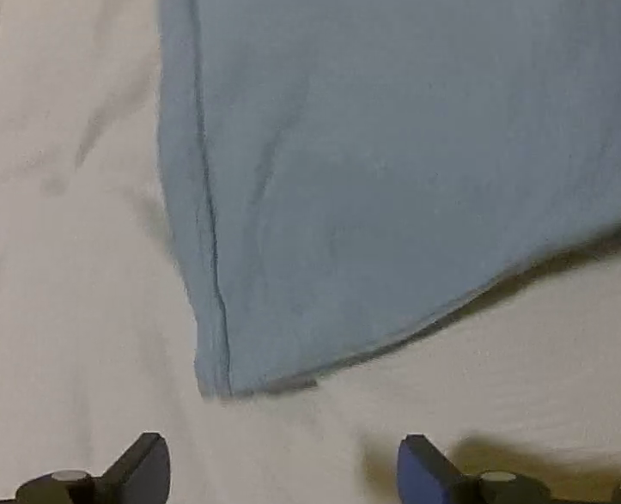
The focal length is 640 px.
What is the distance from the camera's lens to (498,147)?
188mm

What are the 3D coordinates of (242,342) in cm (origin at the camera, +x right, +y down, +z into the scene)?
(-2.5, 3.3, 23.6)

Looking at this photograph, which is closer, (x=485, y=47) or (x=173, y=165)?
(x=485, y=47)

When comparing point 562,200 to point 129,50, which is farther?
point 129,50

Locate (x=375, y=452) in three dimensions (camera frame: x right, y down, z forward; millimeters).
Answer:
(21, 64, 197)

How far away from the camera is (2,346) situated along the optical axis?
1.160 feet

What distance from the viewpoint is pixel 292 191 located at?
23.5 centimetres

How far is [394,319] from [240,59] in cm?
13.6

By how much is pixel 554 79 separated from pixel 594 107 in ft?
0.053

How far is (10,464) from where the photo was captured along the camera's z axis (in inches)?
12.96

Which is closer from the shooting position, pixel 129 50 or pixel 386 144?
pixel 386 144

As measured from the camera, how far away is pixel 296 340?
0.725 ft

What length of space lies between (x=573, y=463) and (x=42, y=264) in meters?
0.290

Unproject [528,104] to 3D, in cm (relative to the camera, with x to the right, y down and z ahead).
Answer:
(6.6, -4.5, 18.3)

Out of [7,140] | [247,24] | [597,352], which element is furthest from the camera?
[7,140]

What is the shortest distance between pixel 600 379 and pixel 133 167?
0.751 feet

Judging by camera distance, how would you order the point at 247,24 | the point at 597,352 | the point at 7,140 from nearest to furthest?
the point at 597,352 → the point at 247,24 → the point at 7,140

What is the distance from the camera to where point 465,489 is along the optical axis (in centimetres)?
10.1

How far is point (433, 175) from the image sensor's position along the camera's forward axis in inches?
7.87

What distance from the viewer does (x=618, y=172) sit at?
163mm

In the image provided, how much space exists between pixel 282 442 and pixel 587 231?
12.6cm

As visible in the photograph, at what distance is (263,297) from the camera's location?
0.768 feet

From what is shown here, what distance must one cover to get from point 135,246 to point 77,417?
0.091 meters
